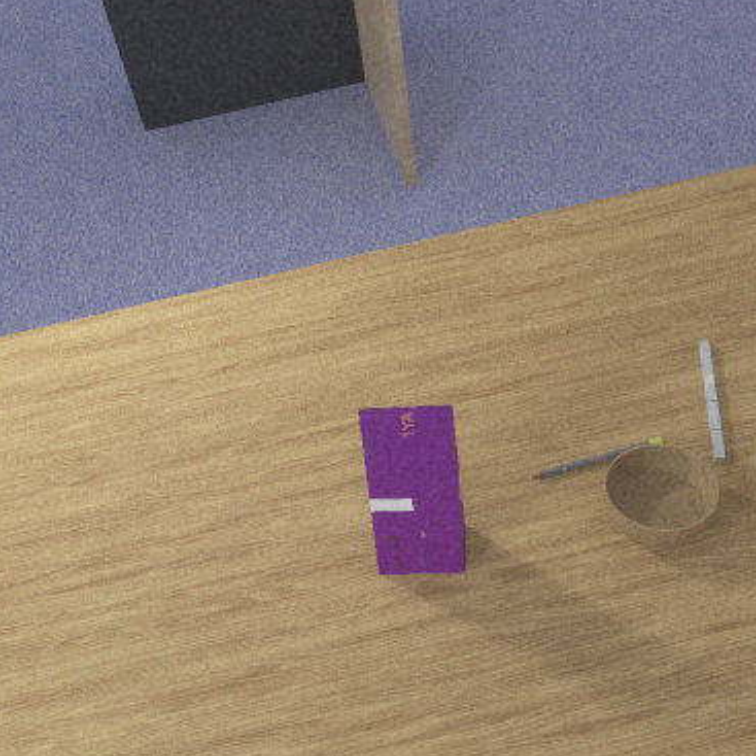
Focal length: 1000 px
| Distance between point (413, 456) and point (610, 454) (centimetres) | 21.5 |
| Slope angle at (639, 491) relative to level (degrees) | 0 |
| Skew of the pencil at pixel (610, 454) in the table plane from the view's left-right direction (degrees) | 15 |
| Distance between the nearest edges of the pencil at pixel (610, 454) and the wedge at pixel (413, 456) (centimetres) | 7.6 |
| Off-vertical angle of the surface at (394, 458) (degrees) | 18 |
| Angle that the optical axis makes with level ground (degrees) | 45 |
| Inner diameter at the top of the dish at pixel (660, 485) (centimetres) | 9.0 |
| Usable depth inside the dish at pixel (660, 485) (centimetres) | 2.8 |
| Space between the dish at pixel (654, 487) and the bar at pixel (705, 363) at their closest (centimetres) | 3.1 |
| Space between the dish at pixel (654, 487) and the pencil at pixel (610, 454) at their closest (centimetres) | 2.0 |
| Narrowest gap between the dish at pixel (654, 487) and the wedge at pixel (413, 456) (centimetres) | 12.1 |
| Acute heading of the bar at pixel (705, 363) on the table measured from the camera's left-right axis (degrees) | 83 |
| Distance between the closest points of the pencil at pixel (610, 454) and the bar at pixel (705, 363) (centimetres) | 4.3 |
